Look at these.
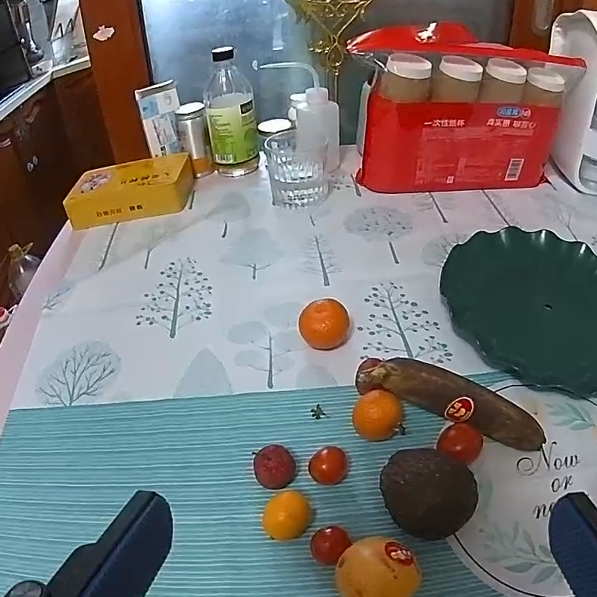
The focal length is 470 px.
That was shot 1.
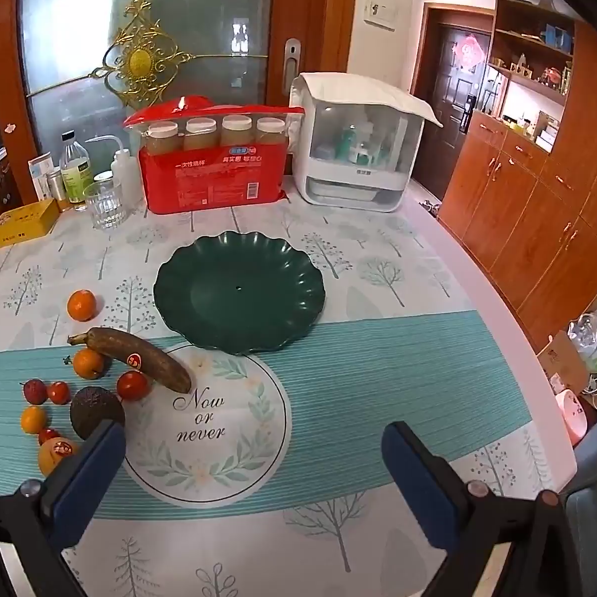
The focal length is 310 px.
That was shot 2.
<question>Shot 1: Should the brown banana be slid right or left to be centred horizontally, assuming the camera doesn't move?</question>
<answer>left</answer>
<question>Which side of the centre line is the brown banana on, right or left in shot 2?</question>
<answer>left</answer>
